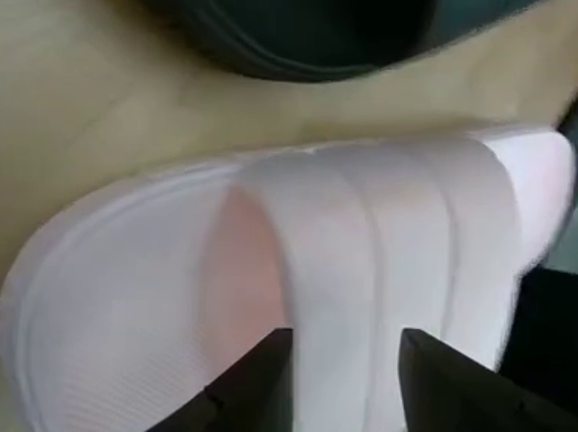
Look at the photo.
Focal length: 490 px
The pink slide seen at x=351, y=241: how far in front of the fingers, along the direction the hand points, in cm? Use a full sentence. The forward offset of the pink slide seen at x=351, y=241 from the gripper's fingertips along the tool axis is 2.2 cm.
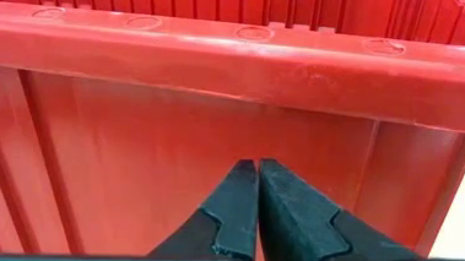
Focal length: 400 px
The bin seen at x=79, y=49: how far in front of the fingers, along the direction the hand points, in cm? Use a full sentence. The forward offset of the bin seen at x=79, y=49 from the gripper's fingertips along the tool axis is 1.7 cm.
